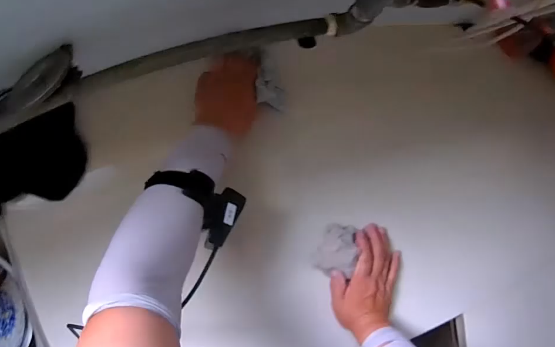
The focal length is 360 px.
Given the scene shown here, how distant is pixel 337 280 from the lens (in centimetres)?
50.8

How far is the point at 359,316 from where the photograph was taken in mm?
490

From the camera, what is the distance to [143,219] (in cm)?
32.0

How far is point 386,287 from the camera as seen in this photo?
0.51 meters

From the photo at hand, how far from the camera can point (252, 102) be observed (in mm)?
496

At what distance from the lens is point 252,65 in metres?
0.50

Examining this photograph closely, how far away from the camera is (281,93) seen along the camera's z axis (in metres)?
0.53
